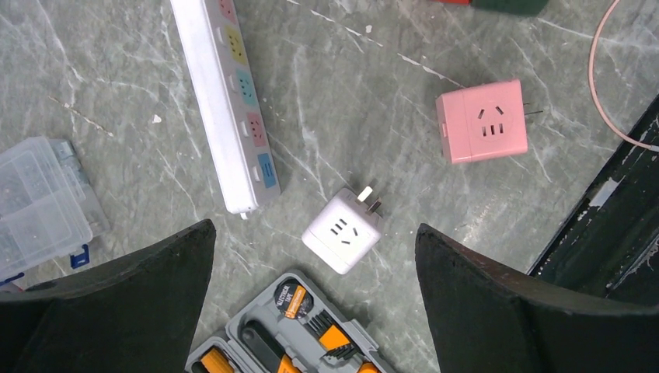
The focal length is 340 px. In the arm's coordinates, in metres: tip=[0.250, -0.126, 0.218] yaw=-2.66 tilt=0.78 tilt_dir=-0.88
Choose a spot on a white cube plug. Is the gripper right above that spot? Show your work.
White cube plug: at (342, 235)
Where the gripper would land: (364, 179)
Error right in the image ≈ -0.012 m
Error up in the image ≈ -0.045 m
Image right, in the arm's axes = (cos(yaw), sin(yaw)) = (cos(-2.66), sin(-2.66)) = (-0.886, -0.463)
Image up, in the arm's axes = (-sin(yaw), cos(yaw)) = (0.463, -0.886)
Move = error right · image right + error up · image up = -0.012 · (-0.886, -0.463) + (-0.045) · (0.463, -0.886) = (-0.010, 0.045) m
Target = tip + move = (0.250, -0.126) + (-0.010, 0.045) = (0.240, -0.081) m
Distance to move = √((-0.010)² + 0.045²) = 0.046 m
Lined up (within 0.02 m)? 0.046 ≥ 0.02, so no
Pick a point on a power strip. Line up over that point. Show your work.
Power strip: at (207, 19)
Where the gripper would land: (364, 179)
Error right in the image ≈ -0.125 m
Error up in the image ≈ 0.140 m
Image right, in the arm's axes = (cos(yaw), sin(yaw)) = (cos(-2.66), sin(-2.66)) = (-0.886, -0.463)
Image up, in the arm's axes = (-sin(yaw), cos(yaw)) = (0.463, -0.886)
Move = error right · image right + error up · image up = -0.125 · (-0.886, -0.463) + 0.140 · (0.463, -0.886) = (0.176, -0.066) m
Target = tip + move = (0.250, -0.126) + (0.176, -0.066) = (0.426, -0.192) m
Distance to move = √(0.176² + (-0.066)²) = 0.188 m
Already lined up (within 0.02 m)? 0.188 ≥ 0.02, so no
